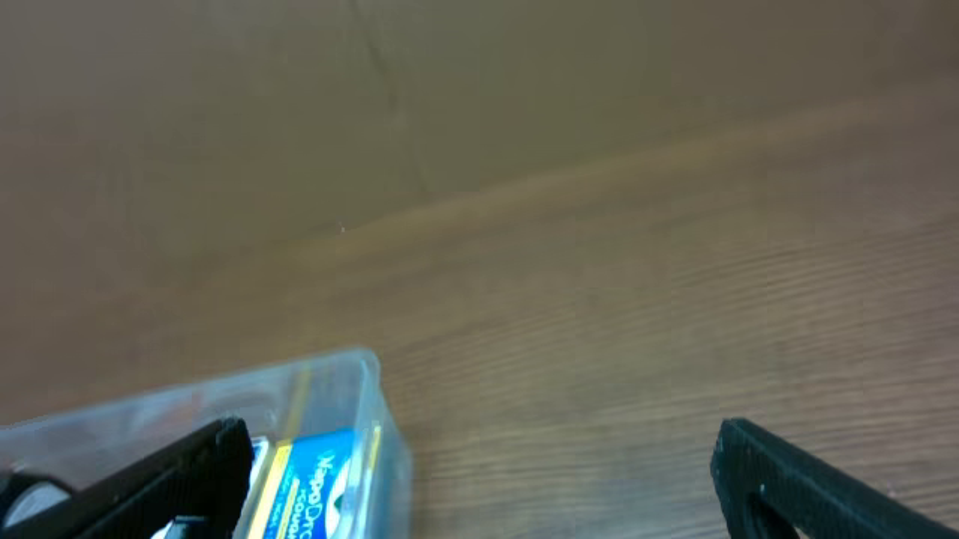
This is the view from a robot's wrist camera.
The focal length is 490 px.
Which direction and how far sideways to align the fingertips with the container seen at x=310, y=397 in centimeters? Answer in a sentence. It comes to 11.2 centimetres to the left.
Tell me the distance between the camera and the container. Use centimeters. Answer in a sentence. I'd say 32.8 centimetres.
